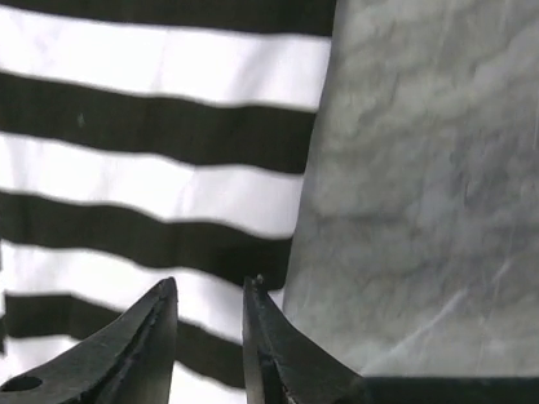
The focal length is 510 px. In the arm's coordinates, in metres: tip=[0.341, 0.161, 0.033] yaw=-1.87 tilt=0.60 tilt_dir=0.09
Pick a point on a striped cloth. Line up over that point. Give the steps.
Striped cloth: pixel (58, 115)
Going straight down, the gripper lands at: (220, 274)
Error right in the picture ≈ -0.055 m
Error up in the picture ≈ 0.048 m
Picture right, in the arm's axes = (cos(yaw), sin(yaw)) = (cos(-1.87), sin(-1.87)) = (-0.295, -0.956)
Picture up, in the arm's axes = (-sin(yaw), cos(yaw)) = (0.956, -0.295)
Move = error right · picture right + error up · picture up = -0.055 · (-0.295, -0.956) + 0.048 · (0.956, -0.295) = (0.062, 0.038) m
New position = tip + move = (0.341, 0.161) + (0.062, 0.038) = (0.403, 0.199) m
Distance to move = √(0.062² + 0.038²) = 0.073 m
Already lined up (within 0.02 m)? 0.073 ≥ 0.02, so no
